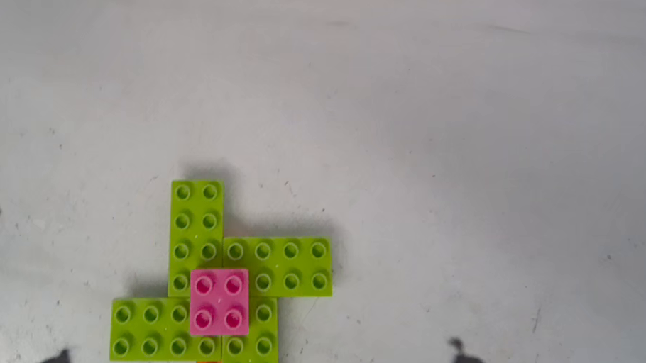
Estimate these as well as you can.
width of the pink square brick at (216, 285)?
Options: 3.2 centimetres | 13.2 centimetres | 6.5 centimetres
3.2 centimetres
